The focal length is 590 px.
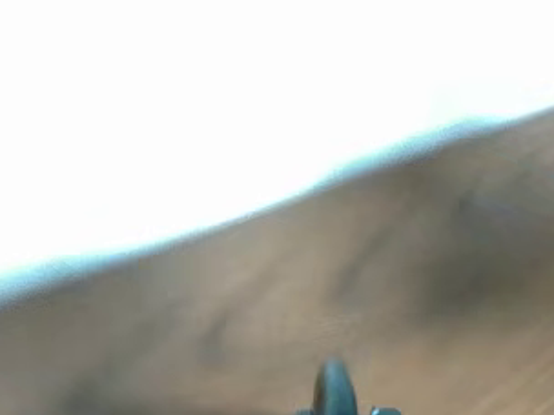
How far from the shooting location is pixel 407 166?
523 millimetres

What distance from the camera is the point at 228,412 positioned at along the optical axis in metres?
0.37

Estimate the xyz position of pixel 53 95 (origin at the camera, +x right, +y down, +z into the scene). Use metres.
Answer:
(-0.115, -0.058, 0.328)

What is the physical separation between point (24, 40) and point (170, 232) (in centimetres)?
18.7

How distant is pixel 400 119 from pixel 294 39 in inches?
6.39

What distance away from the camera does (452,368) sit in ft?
1.32

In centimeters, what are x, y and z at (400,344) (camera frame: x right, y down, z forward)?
(8.8, 9.8, 40.9)

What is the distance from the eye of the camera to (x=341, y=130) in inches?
18.85

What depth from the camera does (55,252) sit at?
420 millimetres

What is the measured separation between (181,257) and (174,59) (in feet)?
0.49

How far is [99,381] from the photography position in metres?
0.37

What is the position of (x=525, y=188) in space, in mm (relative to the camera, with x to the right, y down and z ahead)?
(229, -18, 523)

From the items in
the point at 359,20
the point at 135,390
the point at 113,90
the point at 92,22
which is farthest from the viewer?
the point at 359,20

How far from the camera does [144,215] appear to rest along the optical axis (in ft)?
1.44

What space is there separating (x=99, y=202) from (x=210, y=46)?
0.427 feet

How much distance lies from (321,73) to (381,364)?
0.677ft

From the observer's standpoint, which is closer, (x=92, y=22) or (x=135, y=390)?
(x=92, y=22)

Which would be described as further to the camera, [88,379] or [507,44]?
[507,44]

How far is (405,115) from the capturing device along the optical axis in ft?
1.67

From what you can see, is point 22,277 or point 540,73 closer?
point 22,277

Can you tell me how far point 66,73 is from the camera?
32.1 centimetres

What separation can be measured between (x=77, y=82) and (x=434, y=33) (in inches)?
10.26

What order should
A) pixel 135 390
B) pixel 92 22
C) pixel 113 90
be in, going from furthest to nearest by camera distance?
pixel 135 390, pixel 113 90, pixel 92 22
